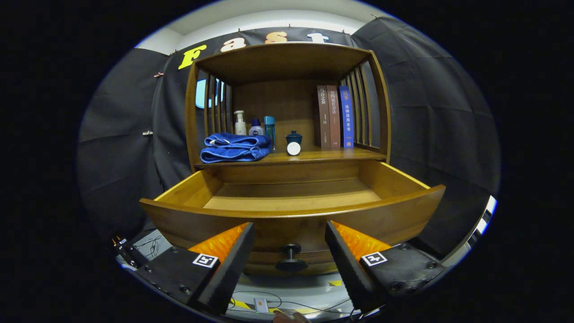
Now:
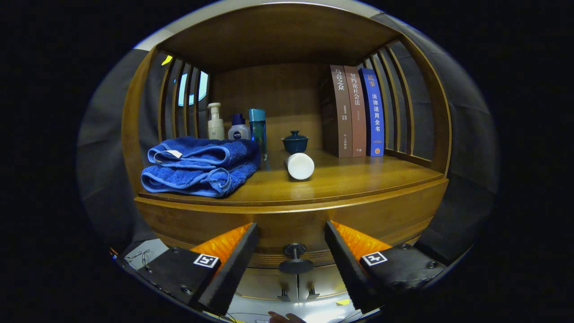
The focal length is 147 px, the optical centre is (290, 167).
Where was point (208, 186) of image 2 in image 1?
[248, 156]
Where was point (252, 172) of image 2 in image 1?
[267, 153]
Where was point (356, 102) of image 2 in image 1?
[333, 111]
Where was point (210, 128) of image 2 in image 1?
[236, 128]
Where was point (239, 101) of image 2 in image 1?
[255, 108]
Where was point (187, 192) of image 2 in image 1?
[234, 160]
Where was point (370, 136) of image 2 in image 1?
[343, 134]
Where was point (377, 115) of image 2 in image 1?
[348, 120]
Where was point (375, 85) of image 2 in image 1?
[348, 98]
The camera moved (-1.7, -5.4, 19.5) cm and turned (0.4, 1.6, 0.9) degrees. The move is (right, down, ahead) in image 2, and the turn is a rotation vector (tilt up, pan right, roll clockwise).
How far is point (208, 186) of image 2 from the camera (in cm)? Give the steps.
Match in image 1: (248, 156)
Lens distortion: too large to triangulate
Depth by eye ≈ 15.5 cm
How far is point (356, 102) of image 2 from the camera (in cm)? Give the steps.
Match in image 1: (333, 111)
Lens distortion: too large to triangulate
Depth by eye ≈ 28.8 cm
